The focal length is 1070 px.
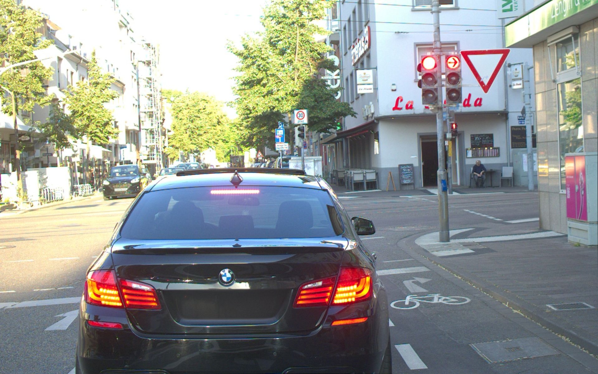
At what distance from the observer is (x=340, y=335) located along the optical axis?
18.2ft

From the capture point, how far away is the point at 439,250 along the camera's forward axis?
16.5m

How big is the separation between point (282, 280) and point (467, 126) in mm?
41868

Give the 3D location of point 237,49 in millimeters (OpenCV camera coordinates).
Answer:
(-2796, -6286, 50418)

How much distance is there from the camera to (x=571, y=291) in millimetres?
10806

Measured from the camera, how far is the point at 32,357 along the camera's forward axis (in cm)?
860

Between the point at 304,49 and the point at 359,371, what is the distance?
152ft

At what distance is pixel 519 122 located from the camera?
47019 millimetres

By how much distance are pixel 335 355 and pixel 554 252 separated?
402 inches

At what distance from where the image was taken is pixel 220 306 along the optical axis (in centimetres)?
569

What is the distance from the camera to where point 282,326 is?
5.58m

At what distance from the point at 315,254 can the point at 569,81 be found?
1282cm

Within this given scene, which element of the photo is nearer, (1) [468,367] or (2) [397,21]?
(1) [468,367]

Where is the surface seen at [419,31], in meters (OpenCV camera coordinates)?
(5.35, -6.60, 46.70)

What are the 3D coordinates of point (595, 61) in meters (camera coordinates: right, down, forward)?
(4.48, -1.82, 15.98)

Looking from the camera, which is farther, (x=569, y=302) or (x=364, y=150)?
(x=364, y=150)

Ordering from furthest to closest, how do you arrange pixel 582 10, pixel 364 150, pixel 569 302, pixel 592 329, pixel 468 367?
pixel 364 150
pixel 582 10
pixel 569 302
pixel 592 329
pixel 468 367

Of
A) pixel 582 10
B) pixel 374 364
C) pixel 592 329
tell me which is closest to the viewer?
pixel 374 364

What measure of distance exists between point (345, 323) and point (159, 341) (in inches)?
38.7

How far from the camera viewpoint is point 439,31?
46.7 m

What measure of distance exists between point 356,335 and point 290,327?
35 centimetres

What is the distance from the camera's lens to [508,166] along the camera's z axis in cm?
4681

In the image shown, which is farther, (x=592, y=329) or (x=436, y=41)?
(x=436, y=41)
